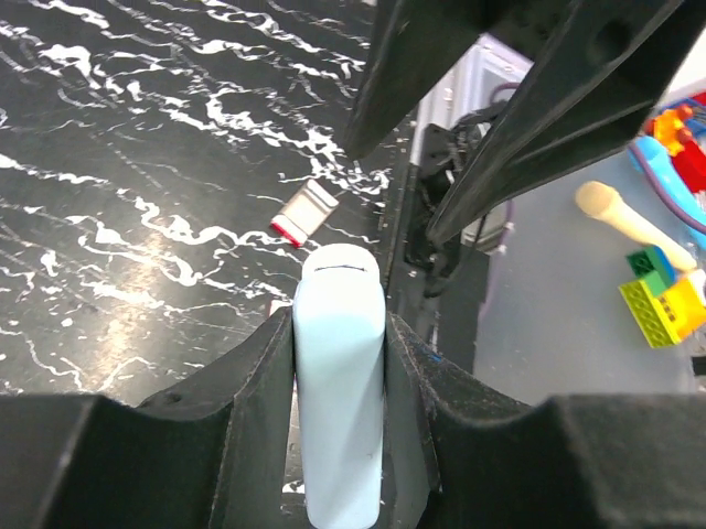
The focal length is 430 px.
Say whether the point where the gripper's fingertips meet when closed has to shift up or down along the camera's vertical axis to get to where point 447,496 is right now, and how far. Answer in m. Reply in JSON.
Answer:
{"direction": "down", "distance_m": 0.017}

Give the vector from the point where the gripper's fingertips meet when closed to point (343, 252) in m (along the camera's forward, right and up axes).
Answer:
(0.014, 0.001, 0.024)

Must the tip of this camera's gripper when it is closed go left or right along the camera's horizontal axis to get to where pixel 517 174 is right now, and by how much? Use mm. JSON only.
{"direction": "right", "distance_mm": 63}

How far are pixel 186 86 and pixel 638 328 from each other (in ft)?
2.17

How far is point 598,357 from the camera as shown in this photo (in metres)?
0.56

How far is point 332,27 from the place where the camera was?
54.9 centimetres

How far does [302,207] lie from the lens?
0.46m

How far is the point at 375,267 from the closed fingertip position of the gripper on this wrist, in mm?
28

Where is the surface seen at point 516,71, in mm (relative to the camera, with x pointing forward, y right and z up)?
(662, 266, 304)

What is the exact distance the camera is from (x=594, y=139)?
151 mm

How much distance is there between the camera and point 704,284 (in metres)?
0.65

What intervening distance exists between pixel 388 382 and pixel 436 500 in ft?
0.19

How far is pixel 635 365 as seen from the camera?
584 millimetres

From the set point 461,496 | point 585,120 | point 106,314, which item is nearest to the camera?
point 461,496

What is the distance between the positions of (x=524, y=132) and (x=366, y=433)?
10.4 centimetres

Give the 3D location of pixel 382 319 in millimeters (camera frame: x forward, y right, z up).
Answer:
(129, 11, -15)

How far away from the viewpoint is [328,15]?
1.811 ft

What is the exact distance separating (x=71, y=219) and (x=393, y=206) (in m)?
0.32

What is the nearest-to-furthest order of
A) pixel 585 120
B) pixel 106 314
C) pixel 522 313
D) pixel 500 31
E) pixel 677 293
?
pixel 585 120
pixel 500 31
pixel 106 314
pixel 522 313
pixel 677 293

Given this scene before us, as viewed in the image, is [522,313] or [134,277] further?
[522,313]

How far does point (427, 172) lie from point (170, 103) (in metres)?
0.29

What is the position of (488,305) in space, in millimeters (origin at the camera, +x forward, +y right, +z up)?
(517, 171, -45)

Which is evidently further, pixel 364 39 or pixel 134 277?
pixel 364 39

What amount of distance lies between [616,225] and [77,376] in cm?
68.9

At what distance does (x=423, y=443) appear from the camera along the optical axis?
0.249 feet

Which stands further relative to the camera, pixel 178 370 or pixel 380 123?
pixel 178 370

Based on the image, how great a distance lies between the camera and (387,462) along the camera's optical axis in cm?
41.8
